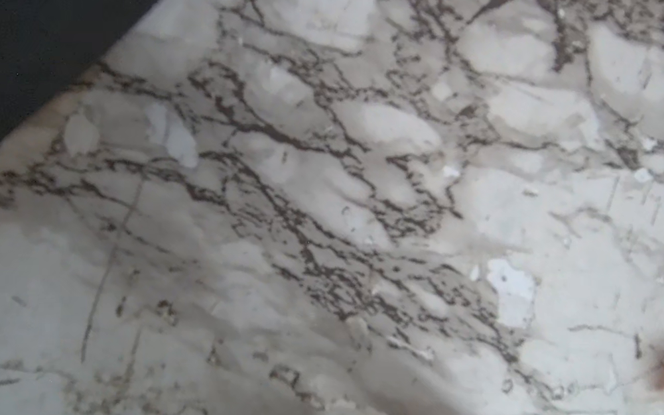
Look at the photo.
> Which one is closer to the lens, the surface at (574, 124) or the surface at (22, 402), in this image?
The surface at (22, 402).
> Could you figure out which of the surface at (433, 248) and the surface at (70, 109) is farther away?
The surface at (433, 248).
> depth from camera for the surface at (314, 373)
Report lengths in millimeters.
101 mm.
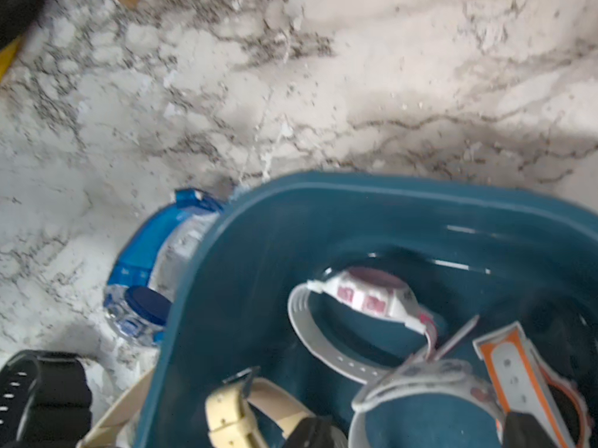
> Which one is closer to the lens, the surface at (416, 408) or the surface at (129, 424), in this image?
The surface at (416, 408).
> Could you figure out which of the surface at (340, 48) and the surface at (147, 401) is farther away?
The surface at (340, 48).
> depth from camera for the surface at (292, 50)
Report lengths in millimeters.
247 mm.
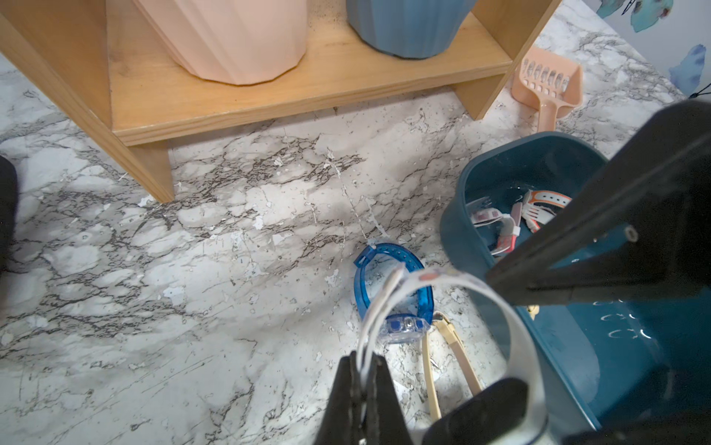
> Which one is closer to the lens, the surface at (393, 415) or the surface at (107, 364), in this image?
The surface at (393, 415).
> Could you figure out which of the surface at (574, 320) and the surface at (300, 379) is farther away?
The surface at (574, 320).
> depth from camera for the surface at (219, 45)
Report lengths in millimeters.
150 mm.
